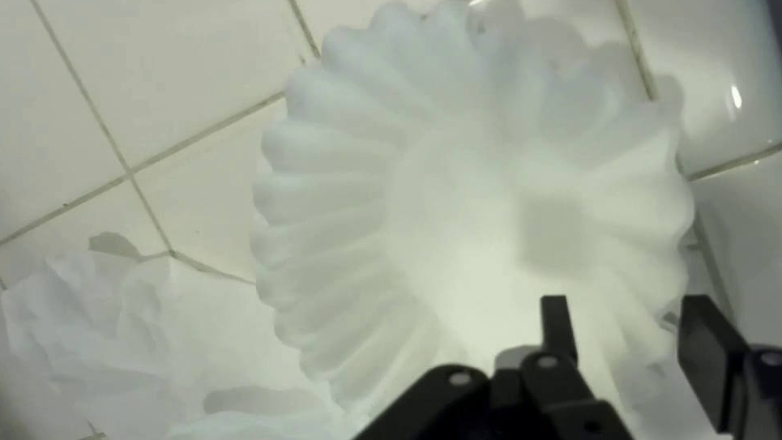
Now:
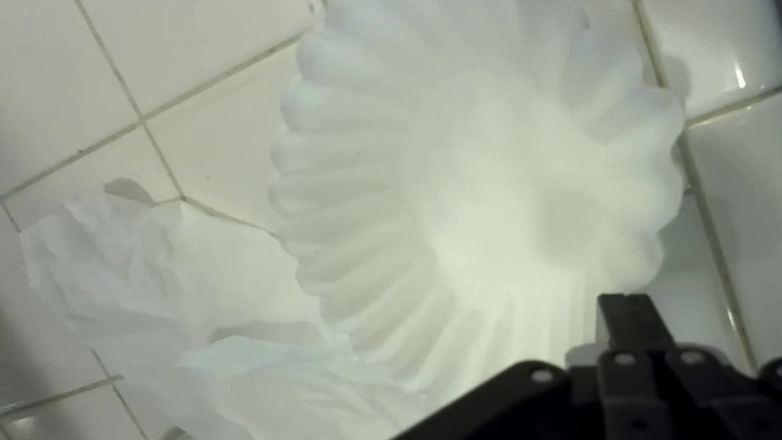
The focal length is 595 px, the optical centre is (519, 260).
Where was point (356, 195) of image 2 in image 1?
[350, 261]
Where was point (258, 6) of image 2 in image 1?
[248, 59]
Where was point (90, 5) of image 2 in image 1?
[74, 58]
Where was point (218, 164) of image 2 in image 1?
[207, 218]
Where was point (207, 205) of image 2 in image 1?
[196, 260]
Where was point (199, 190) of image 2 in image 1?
[188, 245]
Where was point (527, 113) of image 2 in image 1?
[527, 174]
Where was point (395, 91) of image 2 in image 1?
[389, 153]
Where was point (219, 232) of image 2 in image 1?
[208, 287]
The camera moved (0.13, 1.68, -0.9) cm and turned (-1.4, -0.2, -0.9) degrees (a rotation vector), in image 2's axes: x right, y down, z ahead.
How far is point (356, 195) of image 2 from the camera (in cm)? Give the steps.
Same point in image 1: (350, 261)
Lens distortion: small
Corrected for the turn = (350, 261) rotated by (1.4, 0.2, 0.9) degrees = (352, 244)
Shift in y = 244 - 195 = 49 px
Pixels from centre = 244 - 260 = -16 px
Depth = (focal length * move down - pixels from centre * move ahead) / shift = (595 * 1.68 - (-16) * (-0.9)) / 49 = (999.6 - 14.4) / 49 = 985.2 / 49 = 20.1 cm
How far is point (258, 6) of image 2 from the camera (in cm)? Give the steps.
Same point in image 1: (248, 59)
Lens distortion: small
Corrected for the turn = (248, 59) rotated by (1.4, 0.2, 0.9) degrees = (251, 39)
Shift in y = 39 - 6 = 33 px
Pixels from centre = 39 - 260 = -221 px
Depth = (focal length * move down - pixels from centre * move ahead) / shift = (595 * 1.68 - (-221) * (-0.9)) / 33 = (999.6 - 198.9) / 33 = 800.7 / 33 = 24.3 cm
